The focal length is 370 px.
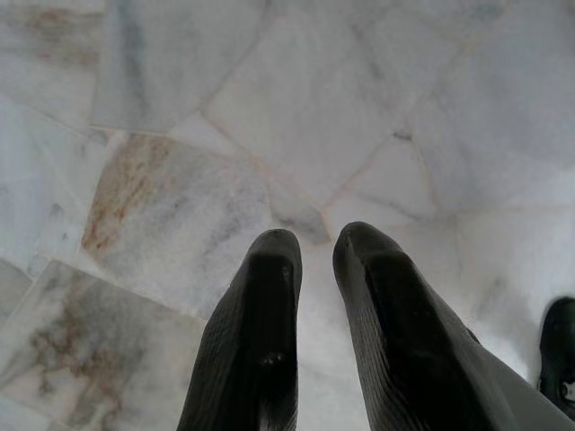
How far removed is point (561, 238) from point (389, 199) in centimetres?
28.6

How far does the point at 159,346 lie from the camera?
733mm

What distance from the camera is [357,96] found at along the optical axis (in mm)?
664

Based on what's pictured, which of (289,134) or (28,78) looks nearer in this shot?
(289,134)

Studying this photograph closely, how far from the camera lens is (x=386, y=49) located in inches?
25.84

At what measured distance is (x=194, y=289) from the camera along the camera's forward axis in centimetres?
71.9

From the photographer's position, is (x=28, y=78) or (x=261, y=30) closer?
(x=261, y=30)

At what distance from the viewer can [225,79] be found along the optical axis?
713 millimetres

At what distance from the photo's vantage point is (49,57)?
834 mm

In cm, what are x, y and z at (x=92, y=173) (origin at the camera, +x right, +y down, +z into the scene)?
(-42.5, -9.2, 77.6)

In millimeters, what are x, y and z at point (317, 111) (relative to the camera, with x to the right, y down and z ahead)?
(51, -196, 677)

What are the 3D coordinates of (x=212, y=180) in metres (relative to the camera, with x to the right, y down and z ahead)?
(-0.153, -0.070, 0.712)

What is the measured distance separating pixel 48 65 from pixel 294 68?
0.59m

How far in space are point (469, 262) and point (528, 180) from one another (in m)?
0.17

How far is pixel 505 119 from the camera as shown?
0.62 meters

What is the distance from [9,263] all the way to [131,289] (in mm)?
315

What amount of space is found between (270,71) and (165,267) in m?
0.44

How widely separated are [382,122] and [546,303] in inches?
16.27

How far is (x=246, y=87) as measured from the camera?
0.70 m

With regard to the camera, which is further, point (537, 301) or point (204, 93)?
point (204, 93)

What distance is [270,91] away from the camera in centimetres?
69.4
